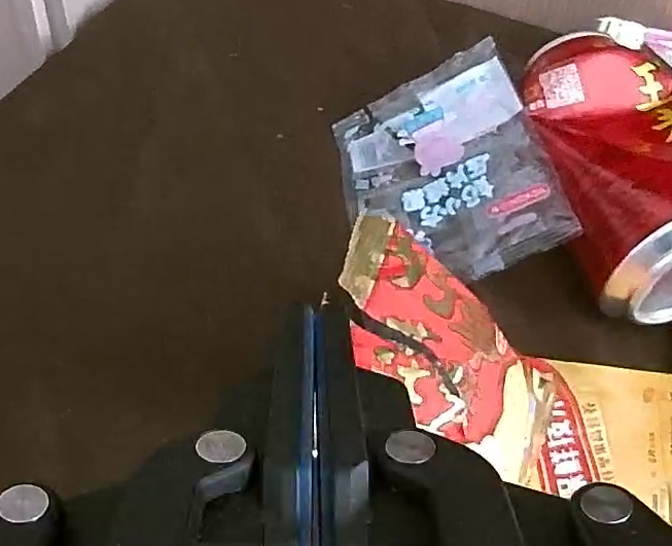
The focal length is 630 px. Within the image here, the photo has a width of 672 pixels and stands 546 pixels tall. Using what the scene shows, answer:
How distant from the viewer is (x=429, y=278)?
15.5 cm

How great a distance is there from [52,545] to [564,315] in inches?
7.54

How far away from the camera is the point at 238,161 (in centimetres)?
25.4

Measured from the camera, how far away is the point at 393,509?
0.259 ft

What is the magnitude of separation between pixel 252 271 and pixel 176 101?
104 mm

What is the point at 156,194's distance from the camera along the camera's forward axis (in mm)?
240

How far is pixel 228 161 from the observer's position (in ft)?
0.83

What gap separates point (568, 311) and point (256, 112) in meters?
0.16

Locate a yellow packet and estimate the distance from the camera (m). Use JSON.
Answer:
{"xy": [668, 446], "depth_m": 0.186}

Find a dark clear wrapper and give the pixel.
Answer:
(452, 179)

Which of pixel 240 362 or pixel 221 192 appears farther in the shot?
pixel 221 192

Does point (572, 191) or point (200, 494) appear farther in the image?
point (572, 191)

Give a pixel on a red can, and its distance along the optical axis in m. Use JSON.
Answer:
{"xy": [637, 179], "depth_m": 0.191}

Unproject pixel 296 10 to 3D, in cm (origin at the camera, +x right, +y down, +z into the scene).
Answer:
(-2.2, -14.7, 33.5)

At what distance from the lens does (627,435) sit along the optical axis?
7.41 inches

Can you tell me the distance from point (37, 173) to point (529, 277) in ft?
0.66

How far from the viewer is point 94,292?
20.9 centimetres

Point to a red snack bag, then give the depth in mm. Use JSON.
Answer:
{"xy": [441, 354], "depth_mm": 149}

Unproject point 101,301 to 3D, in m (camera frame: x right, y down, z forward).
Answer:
(-0.080, 0.012, 0.207)

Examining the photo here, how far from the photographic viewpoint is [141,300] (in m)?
0.21

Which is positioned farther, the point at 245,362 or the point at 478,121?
the point at 478,121
